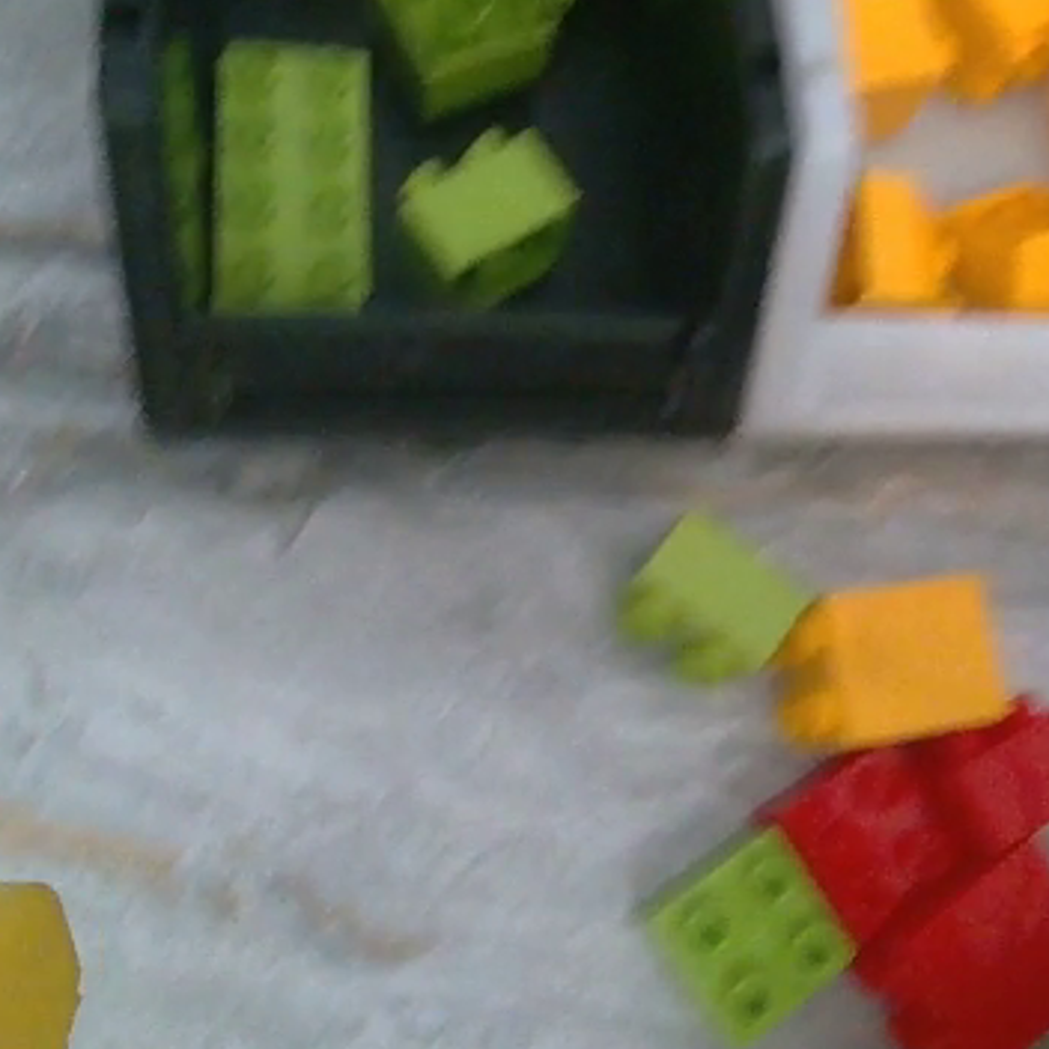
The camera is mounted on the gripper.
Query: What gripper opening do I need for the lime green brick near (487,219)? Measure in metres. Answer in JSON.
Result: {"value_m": 0.036}
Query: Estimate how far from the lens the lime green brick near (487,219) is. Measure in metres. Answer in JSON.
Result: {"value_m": 0.245}
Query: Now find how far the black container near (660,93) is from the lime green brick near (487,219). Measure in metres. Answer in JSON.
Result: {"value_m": 0.058}
